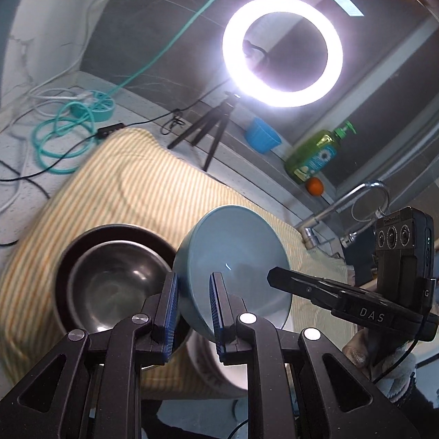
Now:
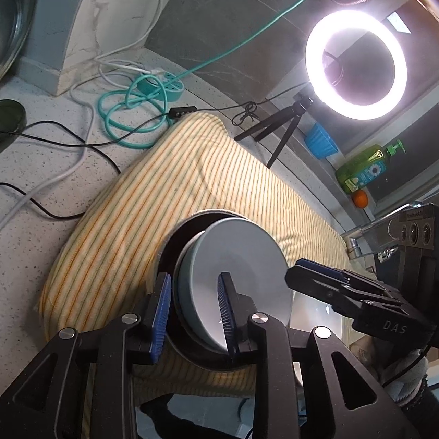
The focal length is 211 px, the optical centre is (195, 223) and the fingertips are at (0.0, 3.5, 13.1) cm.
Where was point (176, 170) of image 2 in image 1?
[96, 189]
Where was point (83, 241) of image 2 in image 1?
[16, 263]
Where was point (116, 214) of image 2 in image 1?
[41, 237]
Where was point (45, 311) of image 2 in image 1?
out of view
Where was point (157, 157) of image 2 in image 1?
[77, 180]
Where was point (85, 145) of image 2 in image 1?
[20, 178]
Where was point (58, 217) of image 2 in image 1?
[2, 245]
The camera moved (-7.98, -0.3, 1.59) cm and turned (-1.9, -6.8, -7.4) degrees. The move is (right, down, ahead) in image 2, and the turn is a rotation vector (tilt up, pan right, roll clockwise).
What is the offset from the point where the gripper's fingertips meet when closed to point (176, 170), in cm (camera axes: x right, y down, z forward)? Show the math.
Same point in image 1: (96, 189)
Lens distortion: too large to triangulate
Estimated depth ≈ 28.8 cm
Right of the camera ≈ -2.6 cm
Down from the camera ≈ -7.5 cm
From the fingertips = (right, down, depth) − fingertips = (-2.6, -7.5, 28.8) − (0.0, 3.5, 13.1) = (-2.6, -11.0, 15.7) cm
Between the fingers? no
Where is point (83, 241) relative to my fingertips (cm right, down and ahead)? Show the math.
Same point in image 1: (16, 263)
Lens distortion: too large to triangulate
Estimated depth ≈ 18.5 cm
Right of the camera ≈ -10.9 cm
Down from the camera ≈ 1.7 cm
From the fingertips = (right, down, depth) − fingertips = (-10.9, 1.7, 18.5) − (0.0, 3.5, 13.1) = (-10.9, -1.8, 5.4) cm
Between the fingers? no
